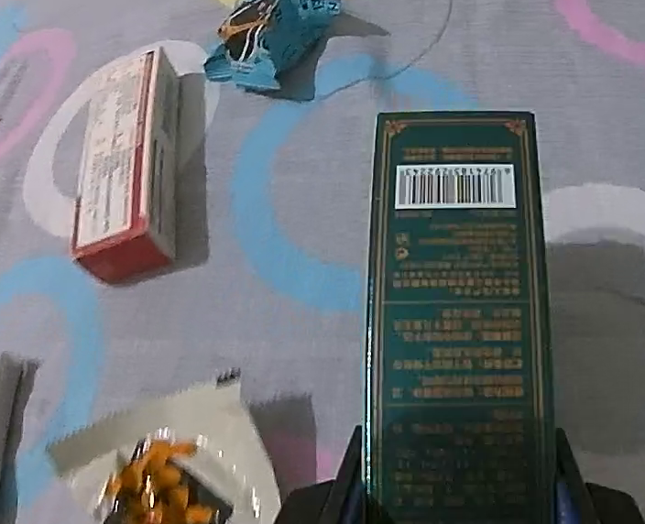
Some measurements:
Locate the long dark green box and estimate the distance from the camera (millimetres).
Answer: (457, 307), 110 millimetres
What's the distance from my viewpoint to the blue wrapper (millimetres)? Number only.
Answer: 217
